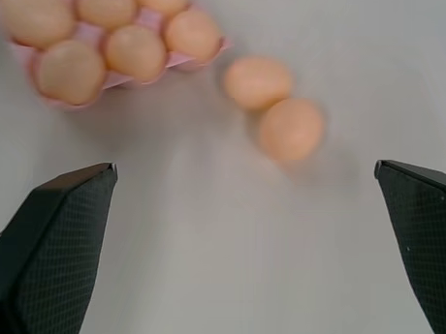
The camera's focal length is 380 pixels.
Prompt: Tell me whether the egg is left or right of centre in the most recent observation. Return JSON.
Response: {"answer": "left"}

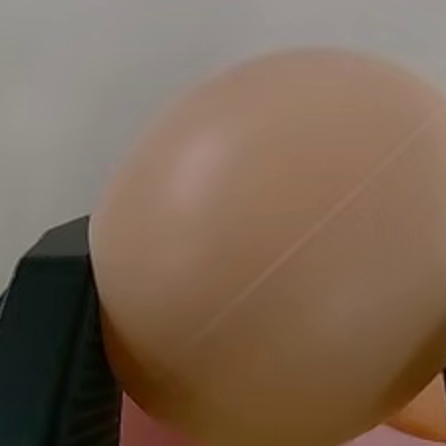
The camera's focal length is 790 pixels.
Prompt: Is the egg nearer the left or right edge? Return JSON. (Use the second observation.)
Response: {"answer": "right"}

